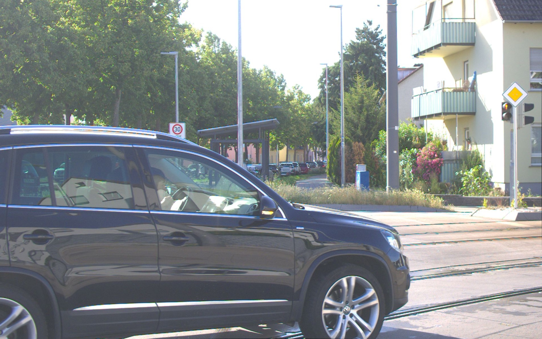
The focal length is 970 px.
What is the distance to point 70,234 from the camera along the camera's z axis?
20.3 ft

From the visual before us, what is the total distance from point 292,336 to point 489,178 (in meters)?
31.8

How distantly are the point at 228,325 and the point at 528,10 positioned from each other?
30838 mm

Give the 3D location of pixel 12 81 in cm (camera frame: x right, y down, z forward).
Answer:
(-1140, -373, 4293)

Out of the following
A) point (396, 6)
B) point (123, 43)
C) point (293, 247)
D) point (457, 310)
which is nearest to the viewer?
point (293, 247)

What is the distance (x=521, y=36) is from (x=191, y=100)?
30.1 meters

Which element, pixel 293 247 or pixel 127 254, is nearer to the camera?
pixel 127 254

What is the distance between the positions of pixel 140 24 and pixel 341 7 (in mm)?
11259

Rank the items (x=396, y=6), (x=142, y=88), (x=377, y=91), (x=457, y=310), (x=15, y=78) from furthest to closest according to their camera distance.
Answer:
(x=377, y=91) > (x=142, y=88) > (x=15, y=78) > (x=396, y=6) > (x=457, y=310)

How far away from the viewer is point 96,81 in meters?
51.1

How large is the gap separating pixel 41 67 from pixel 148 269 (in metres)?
40.2

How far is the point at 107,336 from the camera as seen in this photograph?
6.29m

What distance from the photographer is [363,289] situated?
725cm

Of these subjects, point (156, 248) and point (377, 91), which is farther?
point (377, 91)

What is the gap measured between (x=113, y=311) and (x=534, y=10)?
104 ft

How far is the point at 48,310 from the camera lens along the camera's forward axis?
607cm

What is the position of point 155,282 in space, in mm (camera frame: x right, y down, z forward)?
(-751, 767, 6406)

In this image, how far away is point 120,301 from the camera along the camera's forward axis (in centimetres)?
633

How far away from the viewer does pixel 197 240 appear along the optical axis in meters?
6.56

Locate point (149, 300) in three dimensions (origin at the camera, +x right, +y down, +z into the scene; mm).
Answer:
(-782, 872, 6315)

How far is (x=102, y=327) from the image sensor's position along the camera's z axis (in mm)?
6285

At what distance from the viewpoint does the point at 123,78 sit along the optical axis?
52169mm

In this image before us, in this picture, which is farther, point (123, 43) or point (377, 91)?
point (377, 91)
